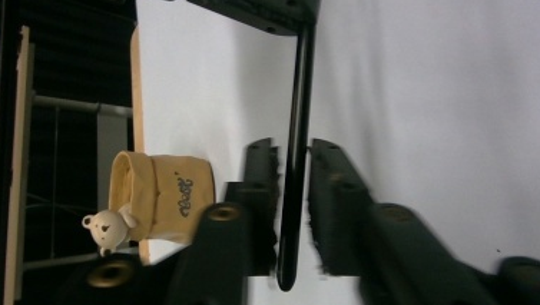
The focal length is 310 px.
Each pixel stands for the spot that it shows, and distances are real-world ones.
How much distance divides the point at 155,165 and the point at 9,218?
3.136 ft

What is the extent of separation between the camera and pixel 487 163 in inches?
5.23

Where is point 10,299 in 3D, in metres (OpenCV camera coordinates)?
(-0.756, 0.430, 0.878)

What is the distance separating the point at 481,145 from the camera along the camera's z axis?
13.5 centimetres

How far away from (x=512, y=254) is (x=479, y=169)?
0.04m

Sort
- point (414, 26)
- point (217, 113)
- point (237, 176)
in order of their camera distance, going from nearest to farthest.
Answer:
point (414, 26), point (237, 176), point (217, 113)

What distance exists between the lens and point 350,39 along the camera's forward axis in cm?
18.7

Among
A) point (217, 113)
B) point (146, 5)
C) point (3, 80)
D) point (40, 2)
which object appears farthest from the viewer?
point (40, 2)

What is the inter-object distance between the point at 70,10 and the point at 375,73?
240.0 cm

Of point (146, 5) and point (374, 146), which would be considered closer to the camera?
point (374, 146)

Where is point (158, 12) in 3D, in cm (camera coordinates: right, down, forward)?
(-15.3, -19.2, 42.1)

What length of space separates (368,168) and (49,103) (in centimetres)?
178.6

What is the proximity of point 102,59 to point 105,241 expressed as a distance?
2.17 m

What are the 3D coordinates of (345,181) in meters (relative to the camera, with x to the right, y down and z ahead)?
(0.020, 0.007, 0.081)

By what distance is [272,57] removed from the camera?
0.24 metres

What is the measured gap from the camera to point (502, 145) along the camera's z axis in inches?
5.09

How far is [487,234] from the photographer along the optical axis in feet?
0.43

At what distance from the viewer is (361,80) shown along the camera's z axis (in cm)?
18.0

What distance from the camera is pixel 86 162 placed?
1.69 meters

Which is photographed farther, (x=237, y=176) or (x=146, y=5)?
(x=146, y=5)

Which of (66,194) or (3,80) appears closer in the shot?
(3,80)

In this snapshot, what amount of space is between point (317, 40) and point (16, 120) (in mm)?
1195

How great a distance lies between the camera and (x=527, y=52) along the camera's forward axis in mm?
125
